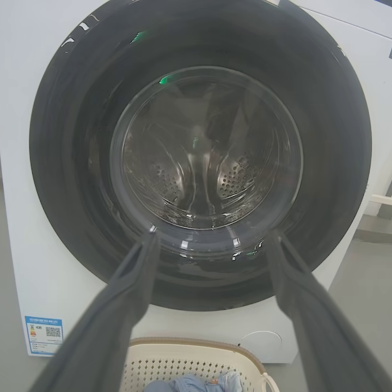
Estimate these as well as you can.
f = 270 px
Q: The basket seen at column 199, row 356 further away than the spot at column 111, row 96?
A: Yes.
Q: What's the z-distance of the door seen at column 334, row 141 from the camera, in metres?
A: About 0.373 m.
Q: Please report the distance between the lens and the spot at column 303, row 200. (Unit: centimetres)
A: About 42.3 cm.
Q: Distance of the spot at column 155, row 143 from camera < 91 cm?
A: Yes.
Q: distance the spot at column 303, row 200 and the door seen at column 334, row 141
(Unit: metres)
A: About 0.103 m.
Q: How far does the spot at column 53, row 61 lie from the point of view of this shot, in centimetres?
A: About 34.2 cm.
